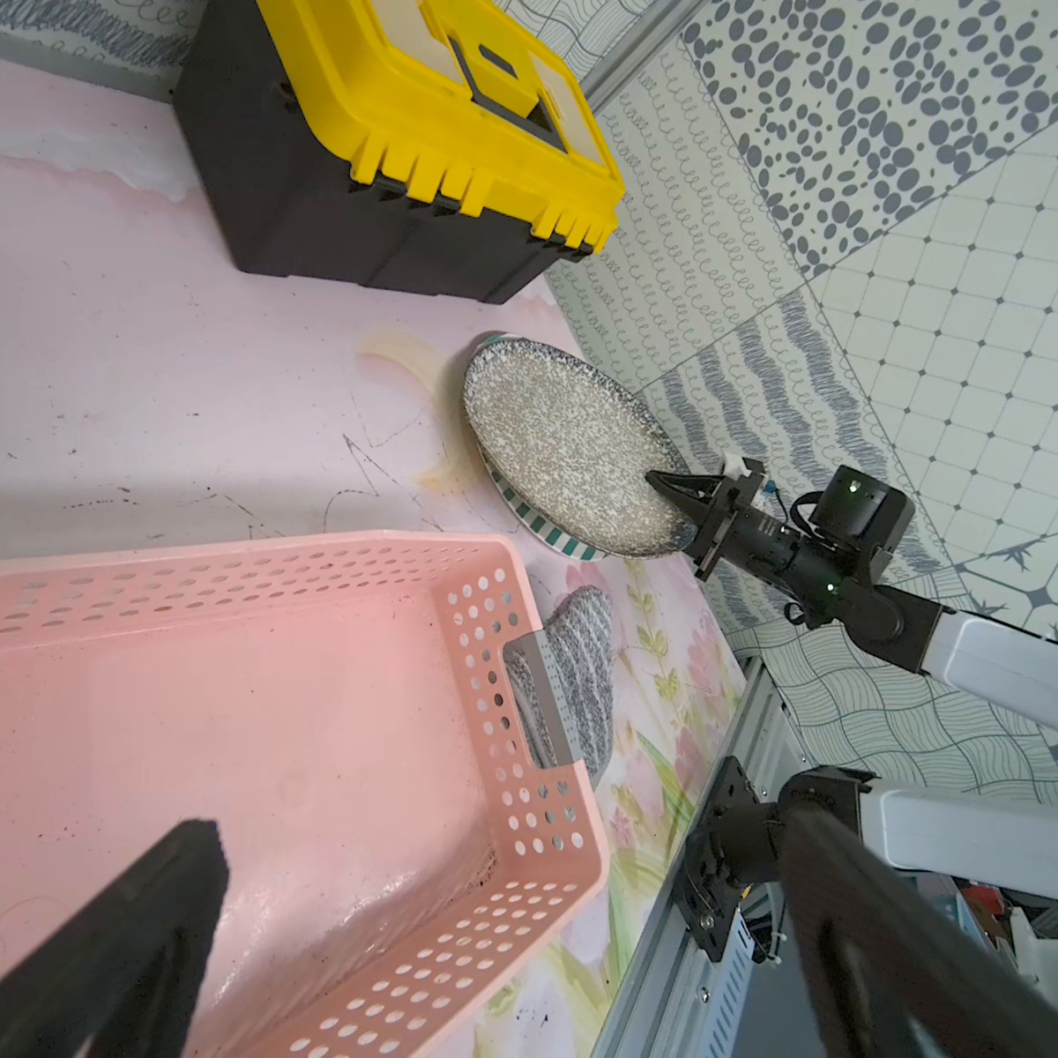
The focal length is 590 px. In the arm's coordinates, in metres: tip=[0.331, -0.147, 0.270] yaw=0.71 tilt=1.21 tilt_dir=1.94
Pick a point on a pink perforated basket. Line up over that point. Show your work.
Pink perforated basket: pixel (271, 689)
Spot straight below the gripper: (109, 922)
Error right in the picture ≈ 0.044 m
Error up in the picture ≈ 0.103 m
Picture right, in the arm's axes = (cos(yaw), sin(yaw)) = (cos(0.71), sin(0.71)) = (0.758, 0.652)
Picture up, in the arm's axes = (-sin(yaw), cos(yaw)) = (-0.652, 0.758)
Move = error right × picture right + error up × picture up = 0.044 × (0.758, 0.652) + 0.103 × (-0.652, 0.758) = (-0.034, 0.107) m
New position = tip + move = (0.331, -0.147) + (-0.034, 0.107) = (0.297, -0.040) m
Distance to move = √((-0.034)² + 0.107²) = 0.112 m
Lined up before moving (within 0.02 m)? 0.112 ≥ 0.02, so no
